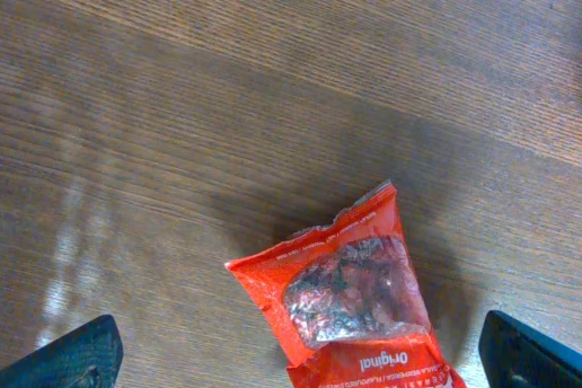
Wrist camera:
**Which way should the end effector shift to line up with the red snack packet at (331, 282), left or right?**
right

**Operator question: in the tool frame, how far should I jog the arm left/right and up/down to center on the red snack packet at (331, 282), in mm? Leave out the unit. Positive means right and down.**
(17, 62)

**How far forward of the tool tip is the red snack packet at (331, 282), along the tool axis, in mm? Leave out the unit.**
101

